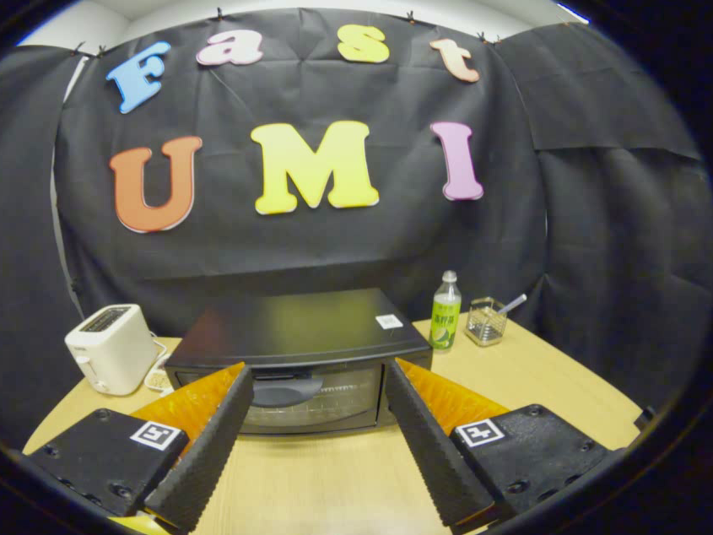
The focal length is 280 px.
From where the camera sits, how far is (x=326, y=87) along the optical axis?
0.689 metres

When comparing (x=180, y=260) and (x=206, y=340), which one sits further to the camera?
(x=180, y=260)

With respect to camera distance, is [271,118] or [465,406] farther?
[271,118]

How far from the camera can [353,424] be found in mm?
320

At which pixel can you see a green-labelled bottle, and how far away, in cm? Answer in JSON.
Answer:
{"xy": [445, 311], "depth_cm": 53.1}

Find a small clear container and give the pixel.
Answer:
(487, 321)

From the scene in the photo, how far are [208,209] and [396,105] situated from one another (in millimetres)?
687

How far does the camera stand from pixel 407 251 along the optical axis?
2.555ft

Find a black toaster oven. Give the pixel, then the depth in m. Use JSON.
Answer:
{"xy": [300, 337], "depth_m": 0.321}

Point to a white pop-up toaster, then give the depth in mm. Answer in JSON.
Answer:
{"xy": [112, 348], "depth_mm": 327}

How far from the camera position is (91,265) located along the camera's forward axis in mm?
551

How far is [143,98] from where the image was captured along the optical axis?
1.690 ft

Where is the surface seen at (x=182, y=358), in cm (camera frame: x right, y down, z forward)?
(-19.3, 12.0, 25.2)

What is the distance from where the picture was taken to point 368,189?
29.37 inches

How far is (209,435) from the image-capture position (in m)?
0.070

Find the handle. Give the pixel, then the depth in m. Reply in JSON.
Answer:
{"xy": [285, 391], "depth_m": 0.248}

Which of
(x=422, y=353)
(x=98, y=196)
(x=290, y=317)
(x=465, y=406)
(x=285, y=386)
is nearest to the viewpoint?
(x=465, y=406)

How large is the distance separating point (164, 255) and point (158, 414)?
709 millimetres

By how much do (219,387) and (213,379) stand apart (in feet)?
0.033

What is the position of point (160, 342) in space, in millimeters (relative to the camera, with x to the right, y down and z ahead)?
(-497, 226, 558)

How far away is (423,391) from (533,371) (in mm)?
510

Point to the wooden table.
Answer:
[313, 480]

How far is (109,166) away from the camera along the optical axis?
0.521 metres
